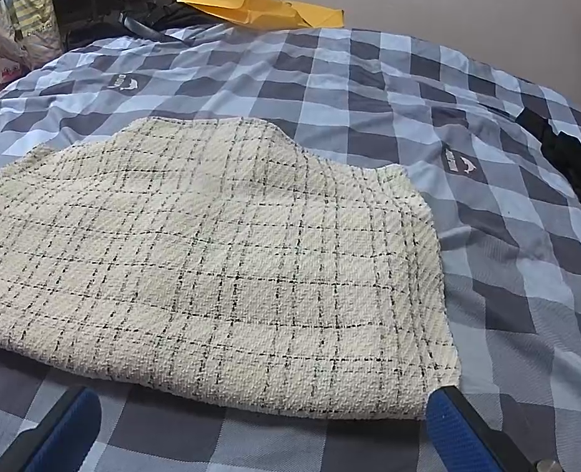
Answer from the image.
> I want to know how far the spot at pixel [495, 14] is from the camera. In centimetres, please. No need to be exact.
161 centimeters
> Please report the distance between the lens and the spot at pixel [390, 201]. In centimetres, please. No need to be exact.
41 centimeters
> So which is further, the spot at pixel [1, 244] or the spot at pixel [365, 152]?
The spot at pixel [365, 152]
> Camera-wise, the spot at pixel [385, 40] or the spot at pixel [561, 423], which is closer?
The spot at pixel [561, 423]
> Give the depth of the spot at pixel [2, 324] relative to the camera. In centimetres, please. No need to be exact.
24 centimeters
